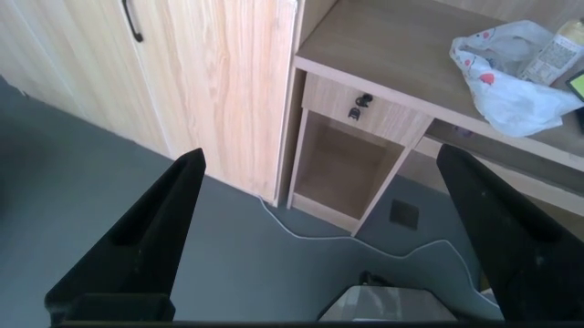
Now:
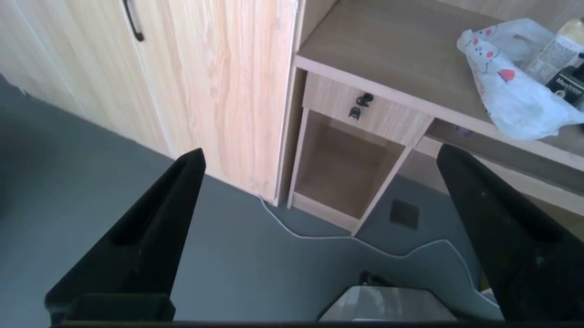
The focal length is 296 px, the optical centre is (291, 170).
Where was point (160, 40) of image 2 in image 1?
[159, 41]
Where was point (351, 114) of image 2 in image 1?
[351, 114]
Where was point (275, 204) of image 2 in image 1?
[274, 205]
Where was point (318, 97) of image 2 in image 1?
[317, 98]
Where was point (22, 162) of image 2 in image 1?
[21, 163]
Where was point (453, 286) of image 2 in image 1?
[452, 286]
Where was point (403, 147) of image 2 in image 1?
[403, 147]
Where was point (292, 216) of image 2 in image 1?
[291, 216]
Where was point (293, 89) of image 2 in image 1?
[292, 90]
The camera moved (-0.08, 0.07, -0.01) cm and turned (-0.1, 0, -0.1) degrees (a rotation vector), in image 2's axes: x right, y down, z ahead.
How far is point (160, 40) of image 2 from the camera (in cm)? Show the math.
In image 1: (159, 41)
Lens distortion: small
Without the rotation = (159, 41) rotated by (0.1, 0, 0.1) degrees = (159, 40)
Parallax in x = 159 - 160 = -1 px, too small to triangulate
Estimated depth ≈ 75.5 cm
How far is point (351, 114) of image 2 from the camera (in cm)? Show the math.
In image 1: (351, 114)
Lens distortion: small
Without the rotation = (351, 114) rotated by (0.1, 0, 0.1) degrees = (351, 114)
Parallax in x = 351 - 351 = 0 px, too small to triangulate
Estimated depth ≈ 68.3 cm
